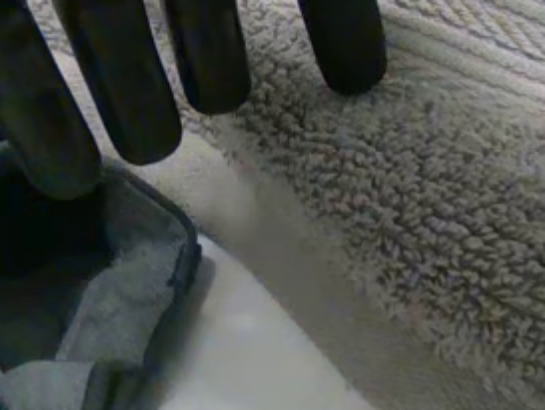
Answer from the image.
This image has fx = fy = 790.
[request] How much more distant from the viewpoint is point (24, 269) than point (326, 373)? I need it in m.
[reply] 0.055 m
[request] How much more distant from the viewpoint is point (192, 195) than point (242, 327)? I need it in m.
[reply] 0.031 m
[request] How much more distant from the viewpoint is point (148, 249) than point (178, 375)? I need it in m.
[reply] 0.027 m
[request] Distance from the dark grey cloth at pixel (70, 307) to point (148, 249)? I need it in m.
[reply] 0.028 m
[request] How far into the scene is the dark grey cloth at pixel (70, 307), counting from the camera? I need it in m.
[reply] 0.209 m
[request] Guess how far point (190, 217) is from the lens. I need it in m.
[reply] 0.201 m
